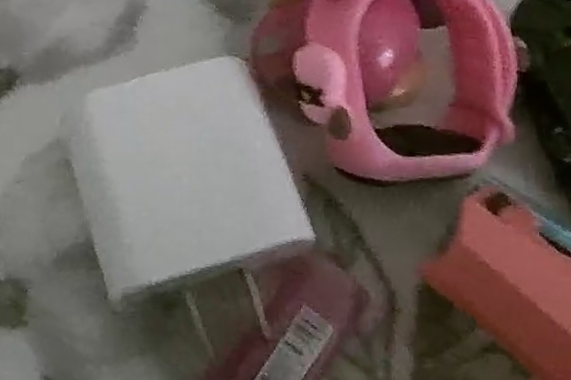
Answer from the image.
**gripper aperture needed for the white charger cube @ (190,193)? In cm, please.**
About 4 centimeters, judging by the image.

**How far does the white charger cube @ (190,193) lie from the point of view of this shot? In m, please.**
The camera is 0.11 meters from the white charger cube @ (190,193).

